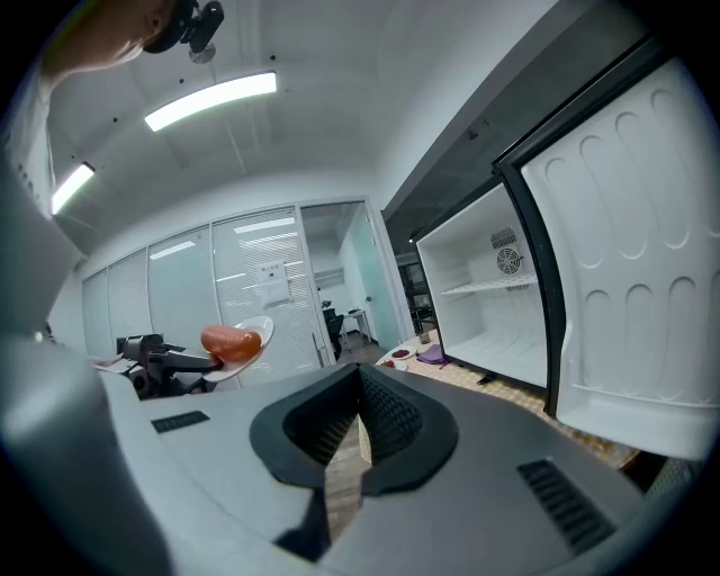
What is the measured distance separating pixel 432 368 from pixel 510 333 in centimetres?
28.5

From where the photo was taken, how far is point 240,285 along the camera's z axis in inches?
60.29

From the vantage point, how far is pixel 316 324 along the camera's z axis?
168.0 cm

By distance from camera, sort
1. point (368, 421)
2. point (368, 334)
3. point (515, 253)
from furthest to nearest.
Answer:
point (368, 334) → point (515, 253) → point (368, 421)

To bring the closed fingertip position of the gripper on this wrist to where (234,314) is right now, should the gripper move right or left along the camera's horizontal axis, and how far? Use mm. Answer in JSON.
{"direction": "left", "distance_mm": 1280}

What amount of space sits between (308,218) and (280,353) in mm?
1654

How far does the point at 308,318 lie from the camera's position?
65.61 inches

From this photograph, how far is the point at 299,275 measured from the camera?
1.71 meters

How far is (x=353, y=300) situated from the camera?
3650 mm

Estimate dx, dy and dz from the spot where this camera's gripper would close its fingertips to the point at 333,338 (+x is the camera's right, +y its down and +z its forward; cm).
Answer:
(-33.1, 59.8, 189.7)

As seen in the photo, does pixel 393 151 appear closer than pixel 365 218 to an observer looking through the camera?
Yes

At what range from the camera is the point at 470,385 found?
0.35 metres

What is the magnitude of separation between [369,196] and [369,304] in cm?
161.4

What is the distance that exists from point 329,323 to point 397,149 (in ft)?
6.67

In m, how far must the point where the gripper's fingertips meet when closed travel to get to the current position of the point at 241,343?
0.13

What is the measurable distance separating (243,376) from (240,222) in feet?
5.42

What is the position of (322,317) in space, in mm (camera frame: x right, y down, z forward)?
(-402, 342, 1709)

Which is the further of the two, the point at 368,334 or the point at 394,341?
the point at 368,334

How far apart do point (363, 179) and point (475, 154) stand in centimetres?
156.9

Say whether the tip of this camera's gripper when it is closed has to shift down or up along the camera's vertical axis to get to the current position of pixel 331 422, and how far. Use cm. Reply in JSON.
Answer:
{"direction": "down", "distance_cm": 2.2}

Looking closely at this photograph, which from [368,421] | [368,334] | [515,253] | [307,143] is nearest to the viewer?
[368,421]

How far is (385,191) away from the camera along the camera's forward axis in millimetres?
1904

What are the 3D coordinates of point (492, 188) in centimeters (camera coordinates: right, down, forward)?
(23.3, -17.2, 23.5)

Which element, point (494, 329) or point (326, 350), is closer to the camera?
point (494, 329)

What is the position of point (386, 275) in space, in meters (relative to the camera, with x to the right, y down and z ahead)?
(0.293, -0.112, 1.962)

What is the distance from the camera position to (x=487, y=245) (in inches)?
18.10

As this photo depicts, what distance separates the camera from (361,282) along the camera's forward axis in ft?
9.45
